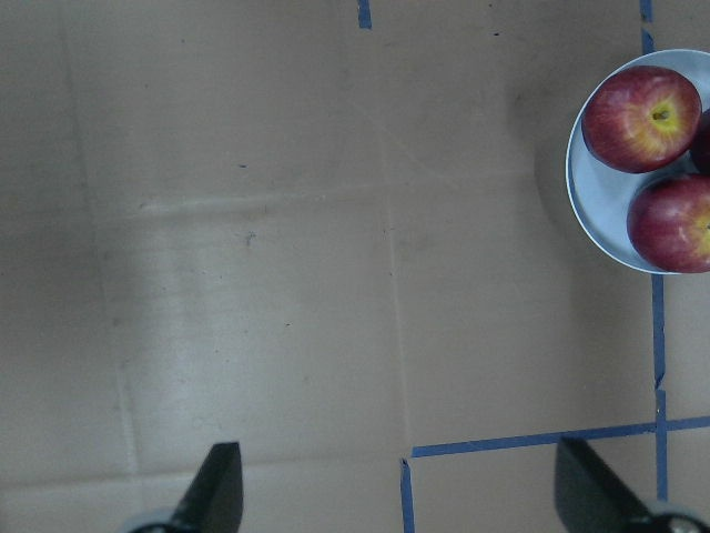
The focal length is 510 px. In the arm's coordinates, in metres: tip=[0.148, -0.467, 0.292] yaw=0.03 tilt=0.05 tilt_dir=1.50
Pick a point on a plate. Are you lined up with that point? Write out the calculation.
Plate: at (599, 221)
Going straight down, the gripper lands at: (371, 317)
Gap right in the image ≈ 0.196 m
Gap up in the image ≈ 0.080 m
Image right, in the arm's axes = (cos(yaw), sin(yaw)) = (cos(0.03), sin(0.03)) = (1.000, 0.030)
Image up, in the arm's axes = (-sin(yaw), cos(yaw)) = (-0.030, 1.000)
Move = gap right * image right + gap up * image up = 0.196 * (1.000, 0.030) + 0.080 * (-0.030, 1.000) = (0.194, 0.086) m
Target = tip + move = (0.148, -0.467) + (0.194, 0.086) = (0.342, -0.381) m
Distance to move = sqrt(0.194^2 + 0.086^2) = 0.212 m
Lined up (within 0.02 m)? 0.212 >= 0.02, so no
